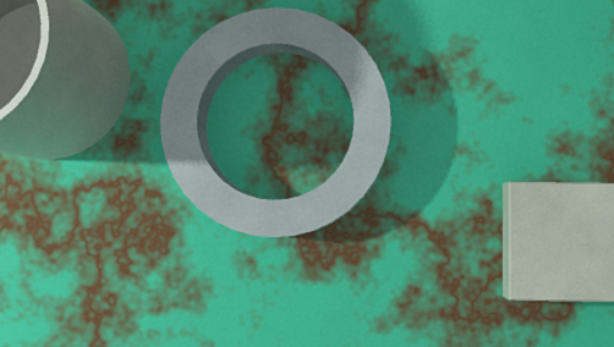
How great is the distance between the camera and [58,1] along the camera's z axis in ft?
1.172

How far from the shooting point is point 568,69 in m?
0.431

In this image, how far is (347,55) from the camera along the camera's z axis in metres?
0.416

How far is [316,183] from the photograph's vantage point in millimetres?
438

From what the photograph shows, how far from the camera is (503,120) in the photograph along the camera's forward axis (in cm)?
43.2

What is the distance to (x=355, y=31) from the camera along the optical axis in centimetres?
44.1

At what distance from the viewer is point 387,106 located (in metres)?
0.413

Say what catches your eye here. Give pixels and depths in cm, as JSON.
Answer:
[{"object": "box", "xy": [599, 242], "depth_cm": 40.4}]
